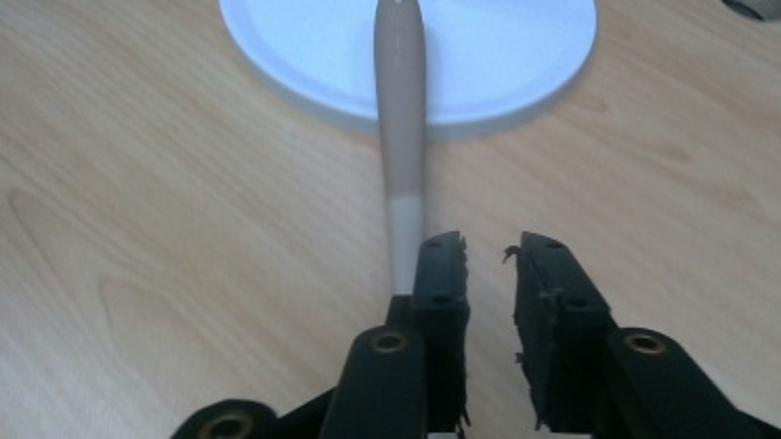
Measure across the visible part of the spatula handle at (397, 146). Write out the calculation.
Physical span ≈ 1.9 cm
Edge pixels: (380, 147), (424, 146)
Apparent span = √((424 − 380)² + (147 − 146)²) = 44 px
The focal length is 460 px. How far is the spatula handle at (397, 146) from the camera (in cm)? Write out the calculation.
Distance = focal length × physical span / apparent span = 460 × 1.9 / 44 = 19.9 cm
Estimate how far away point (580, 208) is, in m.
0.210
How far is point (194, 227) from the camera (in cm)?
18.5
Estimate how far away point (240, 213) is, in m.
0.191
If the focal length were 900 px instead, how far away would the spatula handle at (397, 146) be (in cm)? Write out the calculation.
Distance = focal length × physical span / apparent span = 900 × 1.9 / 44 = 38.9 cm
